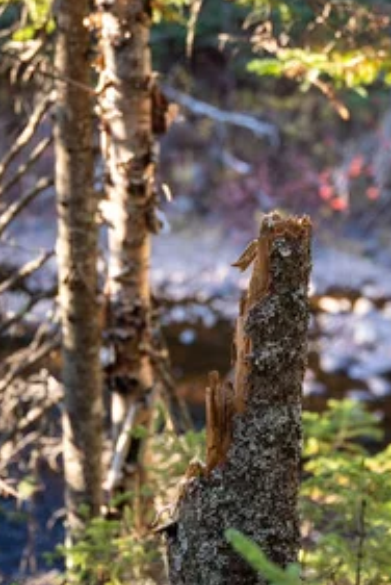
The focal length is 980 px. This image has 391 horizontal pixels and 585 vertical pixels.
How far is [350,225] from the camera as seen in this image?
19.1 m

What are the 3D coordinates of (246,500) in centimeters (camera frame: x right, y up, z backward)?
(16, -66, -309)

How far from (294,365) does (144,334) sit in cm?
241

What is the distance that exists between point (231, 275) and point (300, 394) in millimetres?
13775

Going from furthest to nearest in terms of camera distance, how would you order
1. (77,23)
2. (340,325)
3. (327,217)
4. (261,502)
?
(327,217), (340,325), (77,23), (261,502)

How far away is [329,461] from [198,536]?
2.18 m

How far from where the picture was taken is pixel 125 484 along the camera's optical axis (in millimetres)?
5454

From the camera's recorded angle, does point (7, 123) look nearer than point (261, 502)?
No

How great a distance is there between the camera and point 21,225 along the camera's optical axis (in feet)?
62.5

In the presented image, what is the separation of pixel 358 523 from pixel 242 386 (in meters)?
1.75

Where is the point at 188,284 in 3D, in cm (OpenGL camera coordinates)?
(-13, 13, -1661)

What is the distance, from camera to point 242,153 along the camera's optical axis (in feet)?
68.0

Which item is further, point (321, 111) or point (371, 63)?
point (321, 111)

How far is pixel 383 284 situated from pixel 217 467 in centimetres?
1419

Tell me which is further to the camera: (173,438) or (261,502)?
(173,438)

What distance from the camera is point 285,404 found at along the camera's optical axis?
10.2 feet

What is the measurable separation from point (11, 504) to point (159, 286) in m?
7.02

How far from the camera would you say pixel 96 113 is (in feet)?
17.1

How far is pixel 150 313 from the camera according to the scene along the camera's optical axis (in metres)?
5.53

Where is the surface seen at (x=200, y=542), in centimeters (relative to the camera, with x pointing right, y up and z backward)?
(2, -80, -311)

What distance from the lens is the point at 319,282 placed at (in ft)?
56.1

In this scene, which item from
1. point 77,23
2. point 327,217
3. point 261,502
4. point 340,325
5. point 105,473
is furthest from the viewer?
point 327,217

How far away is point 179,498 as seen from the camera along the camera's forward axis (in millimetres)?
3211
